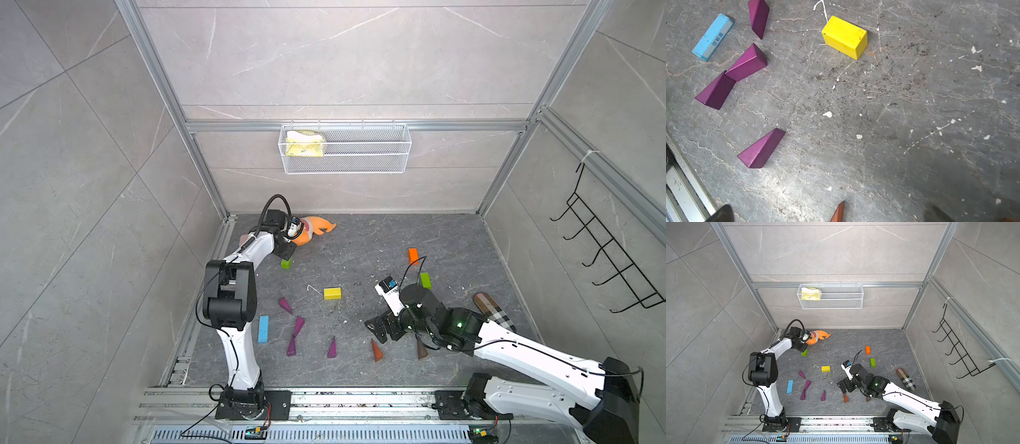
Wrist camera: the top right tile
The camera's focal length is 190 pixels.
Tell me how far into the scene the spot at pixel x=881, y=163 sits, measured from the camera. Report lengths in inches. Somewhere near 9.5 in.
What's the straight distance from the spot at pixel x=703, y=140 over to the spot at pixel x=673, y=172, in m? I get 0.064 m.
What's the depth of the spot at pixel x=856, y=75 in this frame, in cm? About 27.7 cm from the camera.
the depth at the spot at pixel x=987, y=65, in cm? Roughly 24.9 cm from the viewpoint.
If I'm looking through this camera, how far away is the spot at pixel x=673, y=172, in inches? Depth: 11.3 in.
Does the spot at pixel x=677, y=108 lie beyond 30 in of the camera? Nope
